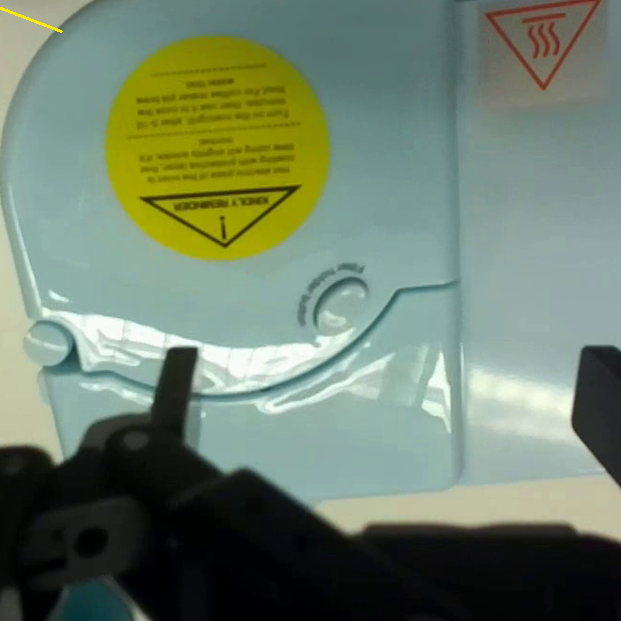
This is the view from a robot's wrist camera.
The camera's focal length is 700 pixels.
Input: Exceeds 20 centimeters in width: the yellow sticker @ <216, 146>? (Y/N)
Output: N
